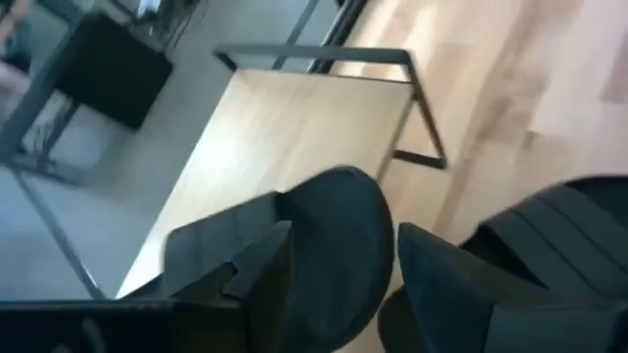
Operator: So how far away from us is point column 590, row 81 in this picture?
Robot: 30.6 cm.
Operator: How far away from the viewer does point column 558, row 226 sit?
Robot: 23.2 cm.
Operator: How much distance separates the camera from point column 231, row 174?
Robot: 26.9 cm.
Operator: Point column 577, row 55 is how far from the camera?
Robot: 32.1 cm.
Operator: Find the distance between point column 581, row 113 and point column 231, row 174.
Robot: 33.1 cm.
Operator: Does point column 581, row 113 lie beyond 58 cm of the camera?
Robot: No.
